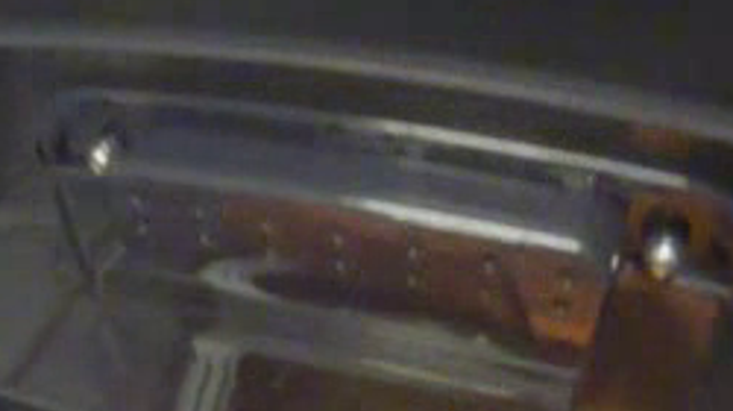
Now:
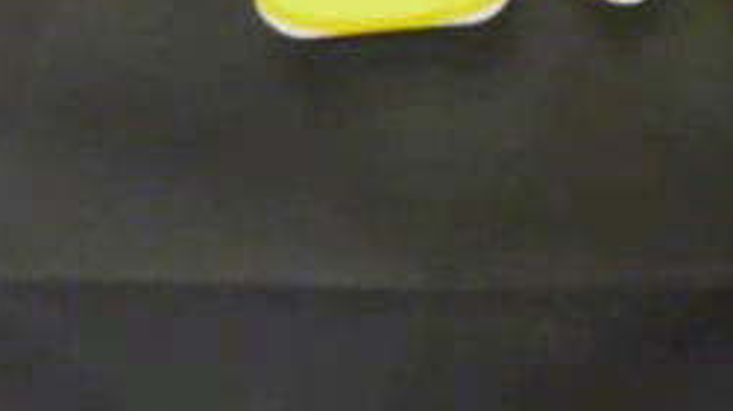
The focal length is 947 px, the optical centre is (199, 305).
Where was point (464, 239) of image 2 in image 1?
out of view
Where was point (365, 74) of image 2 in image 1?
out of view
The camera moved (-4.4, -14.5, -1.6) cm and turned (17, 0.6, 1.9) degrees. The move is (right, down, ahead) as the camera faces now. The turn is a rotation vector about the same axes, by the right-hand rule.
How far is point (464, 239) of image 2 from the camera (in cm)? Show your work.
Match in image 1: out of view, so can't triangulate
Depth ≈ 48.7 cm
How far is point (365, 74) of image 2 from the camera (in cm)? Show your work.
Match in image 1: out of view, so can't triangulate
Depth ≈ 44.0 cm
